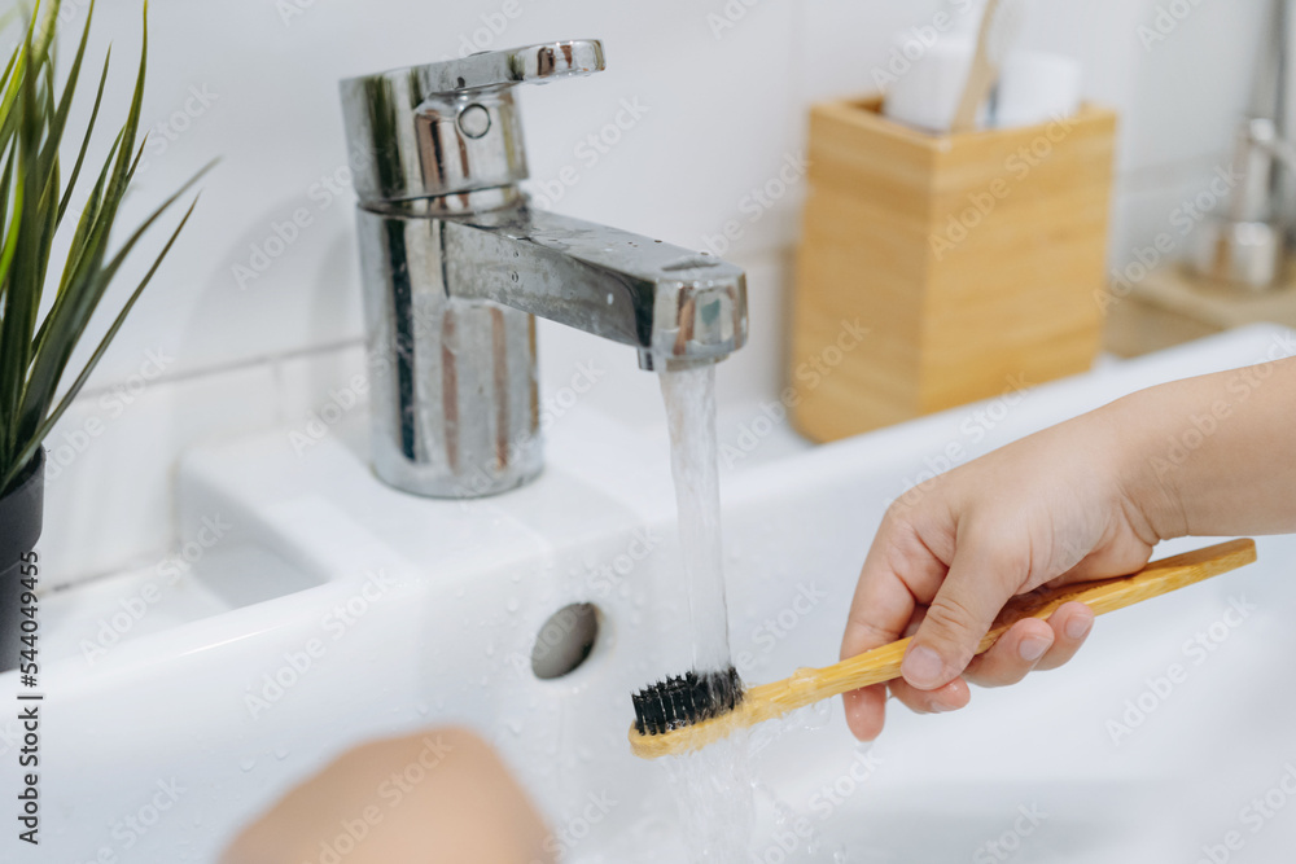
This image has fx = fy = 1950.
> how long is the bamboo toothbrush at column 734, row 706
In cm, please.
16.2 cm.
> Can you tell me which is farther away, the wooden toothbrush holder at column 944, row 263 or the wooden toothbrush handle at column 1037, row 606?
The wooden toothbrush holder.
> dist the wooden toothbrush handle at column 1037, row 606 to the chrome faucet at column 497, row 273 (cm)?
16.8 cm.
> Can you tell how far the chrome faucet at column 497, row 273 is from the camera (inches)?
19.8 in.
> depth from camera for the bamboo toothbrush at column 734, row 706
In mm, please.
484 mm.
